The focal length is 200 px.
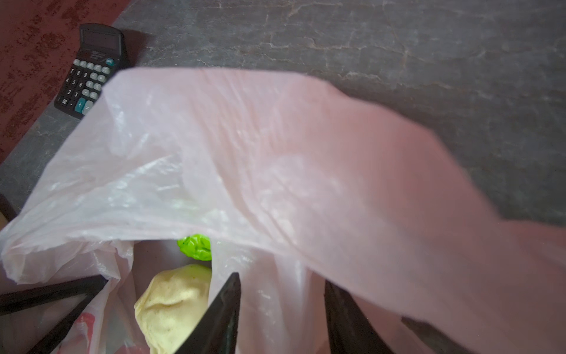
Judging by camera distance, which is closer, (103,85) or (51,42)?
(103,85)

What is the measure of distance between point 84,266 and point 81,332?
0.047m

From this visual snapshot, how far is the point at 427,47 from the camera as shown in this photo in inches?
8.55

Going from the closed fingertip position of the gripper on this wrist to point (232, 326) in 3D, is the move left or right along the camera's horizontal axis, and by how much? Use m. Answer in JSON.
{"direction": "left", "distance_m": 0.018}

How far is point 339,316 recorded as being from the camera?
0.234 feet

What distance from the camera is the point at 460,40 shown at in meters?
0.210

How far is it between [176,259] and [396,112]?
25.5cm

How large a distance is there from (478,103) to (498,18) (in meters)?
0.102

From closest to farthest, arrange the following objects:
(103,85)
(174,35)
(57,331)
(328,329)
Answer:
(328,329)
(57,331)
(103,85)
(174,35)

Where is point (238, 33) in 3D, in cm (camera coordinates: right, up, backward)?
(-6.2, 19.8, -30.3)

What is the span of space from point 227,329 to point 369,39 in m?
0.294

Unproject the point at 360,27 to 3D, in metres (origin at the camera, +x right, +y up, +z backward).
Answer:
(0.102, 0.169, -0.249)

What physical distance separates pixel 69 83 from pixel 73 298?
0.359 metres

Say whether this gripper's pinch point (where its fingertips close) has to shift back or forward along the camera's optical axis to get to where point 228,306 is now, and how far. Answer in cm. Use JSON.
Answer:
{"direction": "back", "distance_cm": 2.0}

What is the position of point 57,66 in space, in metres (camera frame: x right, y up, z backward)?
(-0.454, 0.203, -0.406)

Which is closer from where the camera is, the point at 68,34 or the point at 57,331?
the point at 57,331

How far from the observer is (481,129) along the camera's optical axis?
0.179 metres

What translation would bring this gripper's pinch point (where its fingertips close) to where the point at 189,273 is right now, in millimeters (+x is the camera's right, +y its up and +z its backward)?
(-73, -27, -70)

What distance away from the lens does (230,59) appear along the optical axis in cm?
28.9

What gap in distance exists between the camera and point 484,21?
0.211 metres

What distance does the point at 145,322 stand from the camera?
0.155m

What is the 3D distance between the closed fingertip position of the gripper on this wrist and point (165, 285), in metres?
0.119

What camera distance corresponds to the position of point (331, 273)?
156 millimetres

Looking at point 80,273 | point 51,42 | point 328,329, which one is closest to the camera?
point 328,329

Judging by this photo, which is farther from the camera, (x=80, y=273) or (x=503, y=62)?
(x=503, y=62)

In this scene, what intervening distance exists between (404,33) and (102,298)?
0.389m

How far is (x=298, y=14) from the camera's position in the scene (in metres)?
0.284
